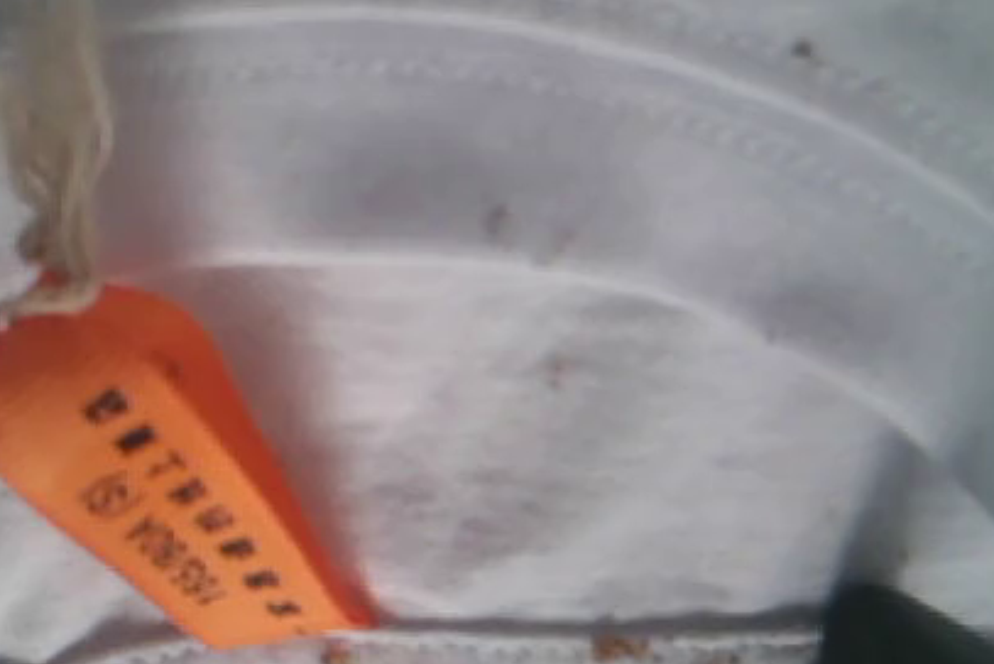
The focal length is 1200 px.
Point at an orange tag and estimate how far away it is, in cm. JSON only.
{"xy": [108, 412], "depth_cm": 8.8}
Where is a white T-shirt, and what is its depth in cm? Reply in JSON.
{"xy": [625, 180], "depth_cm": 8.9}
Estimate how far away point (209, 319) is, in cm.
9.4
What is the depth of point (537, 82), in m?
0.085
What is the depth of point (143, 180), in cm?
8.7
